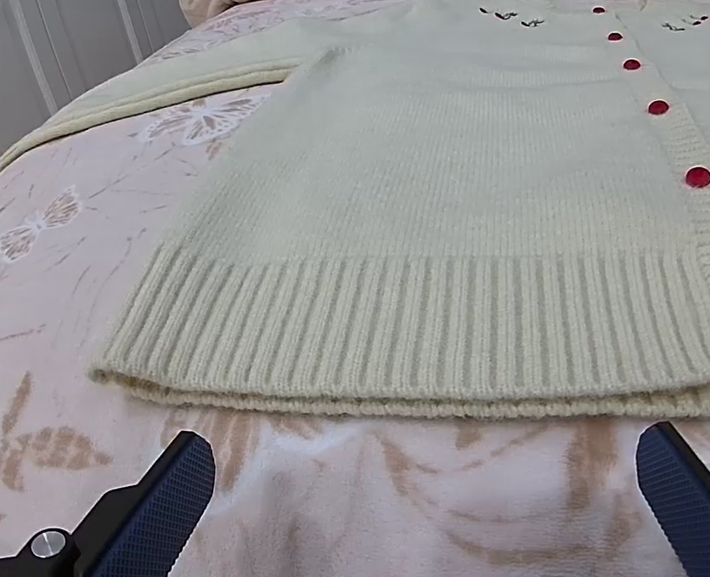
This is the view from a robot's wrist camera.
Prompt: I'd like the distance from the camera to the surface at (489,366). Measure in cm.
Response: 15.0 cm.

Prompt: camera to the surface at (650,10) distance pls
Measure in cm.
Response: 45.1 cm.

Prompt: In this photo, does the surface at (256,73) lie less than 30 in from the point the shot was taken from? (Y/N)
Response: Y.

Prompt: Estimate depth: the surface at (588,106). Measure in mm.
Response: 265 mm.

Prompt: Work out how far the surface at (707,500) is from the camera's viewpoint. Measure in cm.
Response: 7.2 cm.

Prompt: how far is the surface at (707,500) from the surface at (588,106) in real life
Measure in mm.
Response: 251 mm.

